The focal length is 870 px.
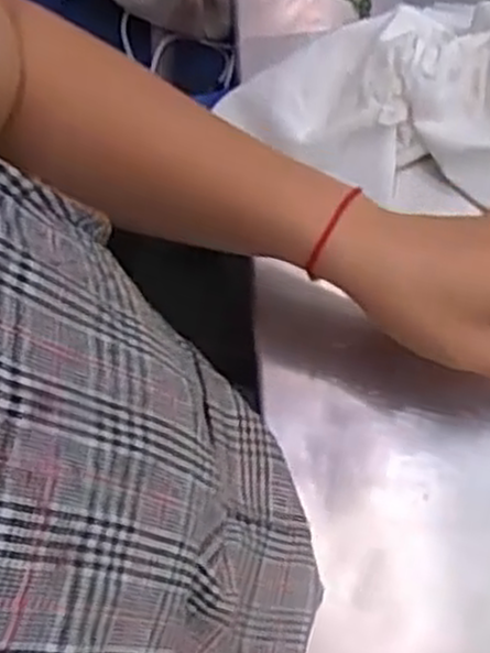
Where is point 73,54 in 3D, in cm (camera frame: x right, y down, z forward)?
(-7.8, -12.4, 43.0)

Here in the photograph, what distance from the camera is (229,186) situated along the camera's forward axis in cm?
41.9

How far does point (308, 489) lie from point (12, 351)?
0.771ft

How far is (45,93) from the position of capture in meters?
0.416

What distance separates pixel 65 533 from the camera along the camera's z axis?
0.240m

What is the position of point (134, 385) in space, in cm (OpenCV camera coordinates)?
(-3.5, 2.0, 28.6)

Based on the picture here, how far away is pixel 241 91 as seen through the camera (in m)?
0.525

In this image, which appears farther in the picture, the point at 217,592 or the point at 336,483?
the point at 336,483

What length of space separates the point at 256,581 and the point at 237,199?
0.178 meters

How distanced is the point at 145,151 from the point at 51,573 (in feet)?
0.774

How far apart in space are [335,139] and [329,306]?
3.76 inches

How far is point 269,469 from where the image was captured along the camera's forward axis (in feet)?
1.390

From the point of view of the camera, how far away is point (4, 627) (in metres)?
0.226

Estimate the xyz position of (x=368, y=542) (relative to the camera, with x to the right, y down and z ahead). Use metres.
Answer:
(0.063, 0.111, 0.434)

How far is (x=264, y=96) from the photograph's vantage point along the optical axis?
52.1 centimetres

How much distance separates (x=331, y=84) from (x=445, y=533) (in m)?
0.261

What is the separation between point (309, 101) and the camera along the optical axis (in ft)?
1.696

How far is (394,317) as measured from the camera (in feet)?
1.338
